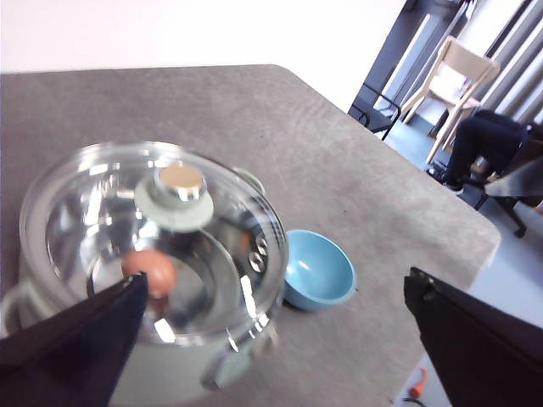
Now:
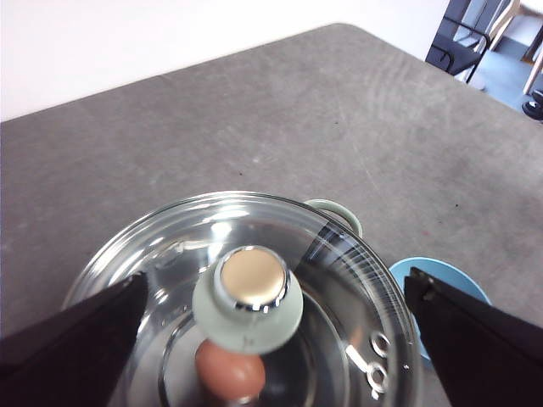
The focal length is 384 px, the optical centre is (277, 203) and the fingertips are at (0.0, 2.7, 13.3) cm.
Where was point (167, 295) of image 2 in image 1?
[111, 218]
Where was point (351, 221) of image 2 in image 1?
[258, 185]
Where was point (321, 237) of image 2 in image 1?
[229, 189]
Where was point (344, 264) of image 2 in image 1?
[242, 207]
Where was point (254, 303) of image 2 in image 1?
[180, 193]
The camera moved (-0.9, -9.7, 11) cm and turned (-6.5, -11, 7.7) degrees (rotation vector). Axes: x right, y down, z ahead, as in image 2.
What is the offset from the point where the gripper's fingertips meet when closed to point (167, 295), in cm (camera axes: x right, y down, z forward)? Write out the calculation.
In image 1: (111, 218)
Lens distortion: small
Without the rotation = (111, 218) rotated by (6.5, 11, -7.7) degrees = (193, 191)
Shift in y = 191 − 295 = -104 px
Pixels from centre = 191 − 203 = -12 px
Depth = (focal length × move down − pixels from centre × move ahead) / shift = (384 × (-9.7) − (-12) × 11) / (-104) = (-3724.8 − (-132)) / (-104) = -3592.8 / (-104) = 34.5 cm
Right of the camera = (x − centre x) × depth / focal length = (167 − 277) × 34.5 / 384 = -9.9 cm
Down from the camera = (y − centre y) × depth / focal length = (295 − 203) × 34.5 / 384 = 8.3 cm
From the fingertips = (right, down, depth) − fingertips = (-9.9, 8.3, 34.5) − (0.0, 2.7, 13.3) = (-9.9, 5.6, 21.2) cm
If I closed now, would that point be between the fingertips? no
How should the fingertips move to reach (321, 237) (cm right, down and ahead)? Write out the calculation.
In image 1: (229, 189)
Lens distortion: small
Without the rotation = (229, 189) rotated by (6.5, 11, -7.7) degrees = (298, 147)
Shift in y = 147 − 237 = -90 px
Pixels from centre = 147 − 203 = -56 px
Depth = (focal length × move down − pixels from centre × move ahead) / shift = (384 × (-9.7) − (-56) × 11) / (-90) = (-3724.8 − (-616)) / (-90) = -3108.8 / (-90) = 34.5 cm
Right of the camera = (x − centre x) × depth / focal length = (321 − 277) × 34.5 / 384 = 4.0 cm
Down from the camera = (y − centre y) × depth / focal length = (237 − 203) × 34.5 / 384 = 3.1 cm
From the fingertips = (right, down, depth) − fingertips = (4.0, 3.1, 34.5) − (0.0, 2.7, 13.3) = (4.0, 0.4, 21.2) cm
If I closed now, would that point be between the fingertips? no
